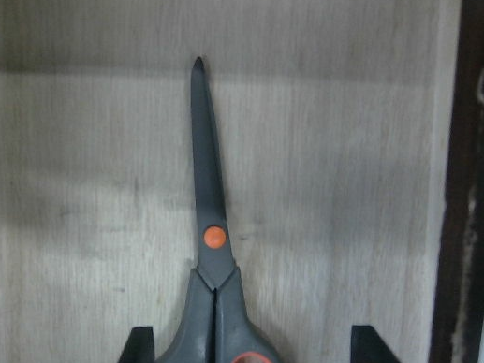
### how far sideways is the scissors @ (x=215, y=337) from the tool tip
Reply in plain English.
The arm's lateral step to align the jaws with the scissors @ (x=215, y=337) is 1.3 cm to the left.

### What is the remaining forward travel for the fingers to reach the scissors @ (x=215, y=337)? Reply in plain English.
Counting only the direction the gripper points, the scissors @ (x=215, y=337) is ahead of the jaw tips by 4.1 cm.

